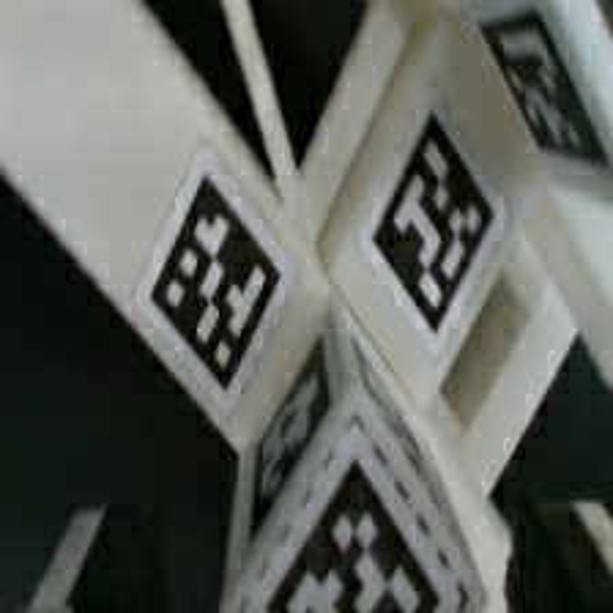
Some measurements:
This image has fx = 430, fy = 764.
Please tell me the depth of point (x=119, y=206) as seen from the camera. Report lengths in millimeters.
Roughly 90 mm.
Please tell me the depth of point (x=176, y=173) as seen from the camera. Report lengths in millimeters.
Roughly 90 mm.
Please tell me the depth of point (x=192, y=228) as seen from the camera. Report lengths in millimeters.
Roughly 93 mm.
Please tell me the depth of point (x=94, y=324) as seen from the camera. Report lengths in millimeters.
Roughly 189 mm.
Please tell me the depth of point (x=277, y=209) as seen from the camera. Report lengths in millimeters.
Roughly 96 mm.
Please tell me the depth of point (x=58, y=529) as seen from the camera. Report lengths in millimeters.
Roughly 203 mm.
